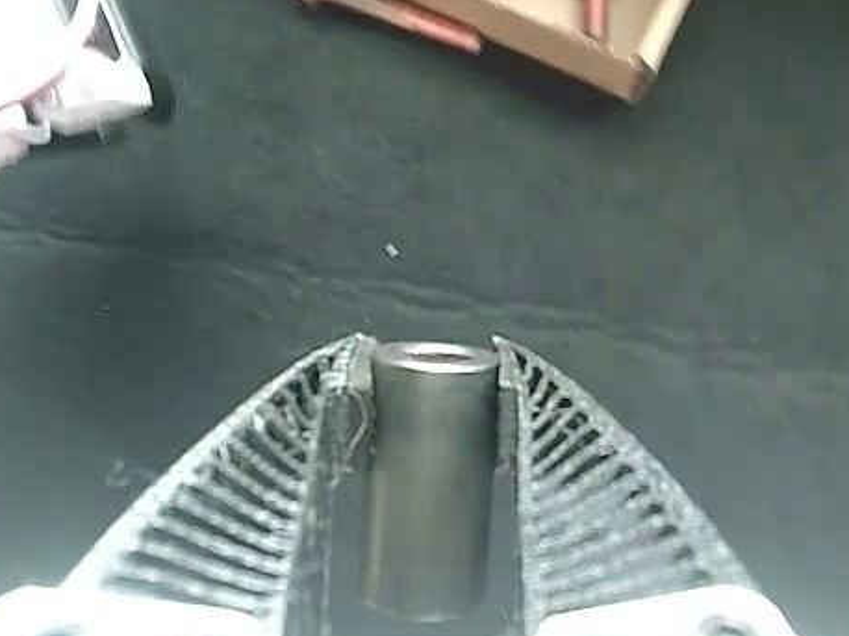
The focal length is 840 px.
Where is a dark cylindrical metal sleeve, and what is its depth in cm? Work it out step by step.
Location: (434, 492)
Endpoints: (369, 479), (491, 485)
Span in pixels = √((491 - 369)² + (485 - 479)²) = 122 px
Physical span ≈ 1.9 cm
Distance = focal length · physical span / span in pixels = 840 · 1.9 / 122 = 13.1 cm
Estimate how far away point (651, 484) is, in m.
0.097
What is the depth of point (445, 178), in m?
0.338
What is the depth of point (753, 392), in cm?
31.6
